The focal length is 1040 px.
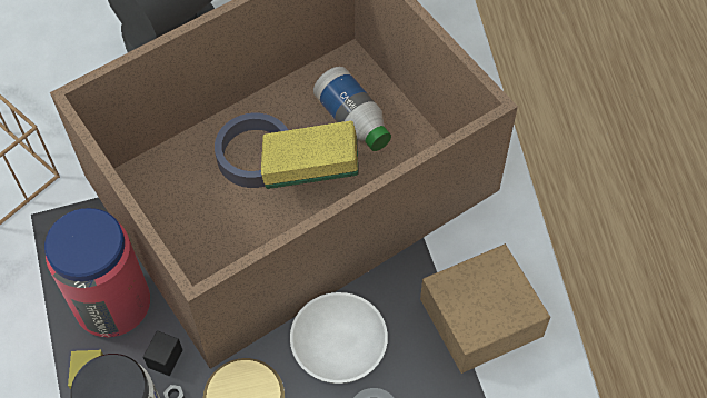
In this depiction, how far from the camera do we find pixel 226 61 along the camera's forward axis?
4.066 feet

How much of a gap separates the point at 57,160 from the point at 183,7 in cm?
24.4

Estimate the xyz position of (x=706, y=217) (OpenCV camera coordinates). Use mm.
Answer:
(679, 35, 2017)

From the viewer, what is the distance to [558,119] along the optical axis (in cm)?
213.8

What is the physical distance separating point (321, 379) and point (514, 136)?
40.3 centimetres

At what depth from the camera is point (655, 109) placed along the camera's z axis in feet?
7.05

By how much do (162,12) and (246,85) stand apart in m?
0.14

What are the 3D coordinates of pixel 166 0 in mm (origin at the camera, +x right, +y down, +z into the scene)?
(-225, -238, 1247)

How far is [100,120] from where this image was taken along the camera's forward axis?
3.879 ft

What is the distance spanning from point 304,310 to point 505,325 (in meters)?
0.22

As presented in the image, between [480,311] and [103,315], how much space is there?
15.67 inches

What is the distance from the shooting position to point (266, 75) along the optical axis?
4.291 feet

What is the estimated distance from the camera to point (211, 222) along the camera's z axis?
122.4cm

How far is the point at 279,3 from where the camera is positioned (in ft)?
4.00

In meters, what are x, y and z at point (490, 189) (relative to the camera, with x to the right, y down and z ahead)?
(0.161, -0.011, 1.230)

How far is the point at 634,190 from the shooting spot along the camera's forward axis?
204.9 centimetres

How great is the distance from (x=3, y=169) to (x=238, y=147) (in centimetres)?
28.7

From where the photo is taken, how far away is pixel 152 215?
123.0cm
